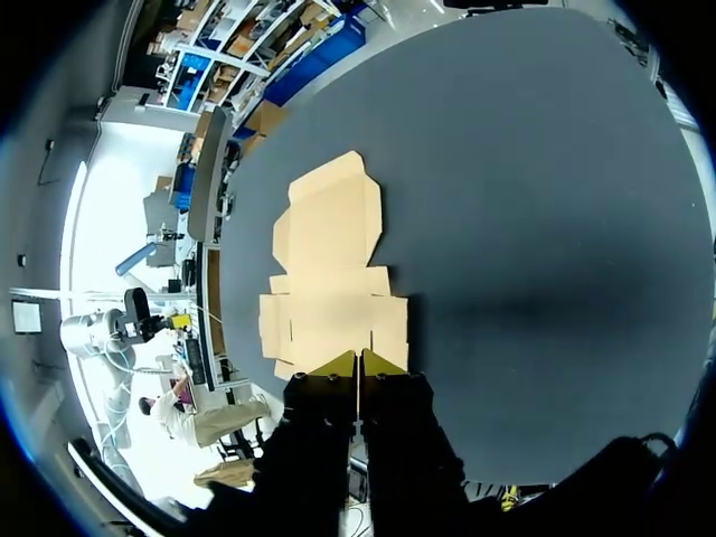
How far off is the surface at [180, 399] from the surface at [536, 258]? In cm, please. 359.0
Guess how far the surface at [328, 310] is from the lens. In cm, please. 36.0
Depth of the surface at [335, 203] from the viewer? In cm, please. 35.9
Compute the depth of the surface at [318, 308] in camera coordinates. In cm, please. 37.6
